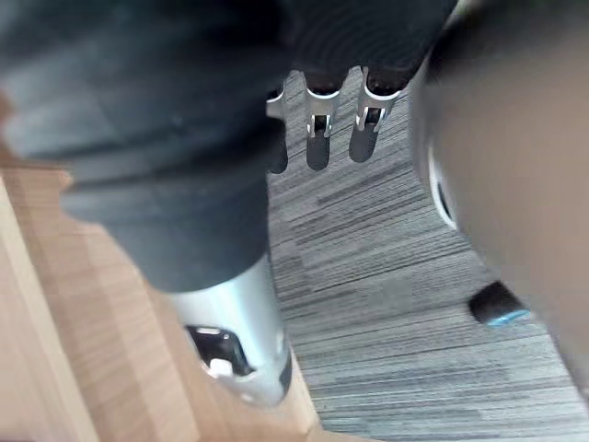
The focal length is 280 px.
depth order point (x=348, y=204) vs point (x=513, y=118) - farther:
point (x=348, y=204)
point (x=227, y=273) depth (from camera):
52 millimeters
front-most of point (x=421, y=19), point (x=324, y=285):
point (x=421, y=19)
depth to point (x=464, y=41):
69 millimeters
point (x=251, y=379) depth:
66 millimeters
distance from point (x=324, y=285) to point (x=227, y=273):
624 millimeters
real distance point (x=421, y=19) to point (x=348, y=204):
557 millimeters
